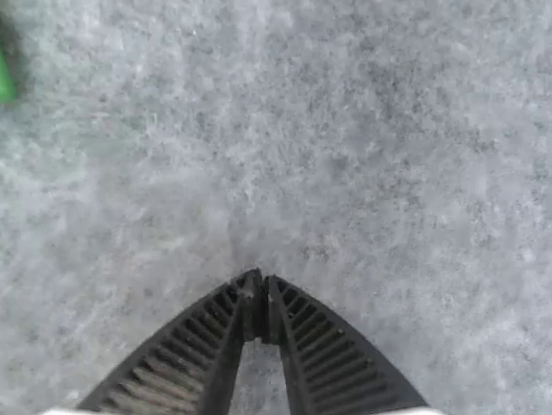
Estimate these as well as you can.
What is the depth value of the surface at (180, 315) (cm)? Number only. 10.3
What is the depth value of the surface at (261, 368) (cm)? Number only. 12.0
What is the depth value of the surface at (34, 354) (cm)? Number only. 11.1
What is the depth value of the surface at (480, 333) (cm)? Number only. 13.6
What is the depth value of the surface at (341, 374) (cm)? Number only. 8.8
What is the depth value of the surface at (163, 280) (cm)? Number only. 11.7
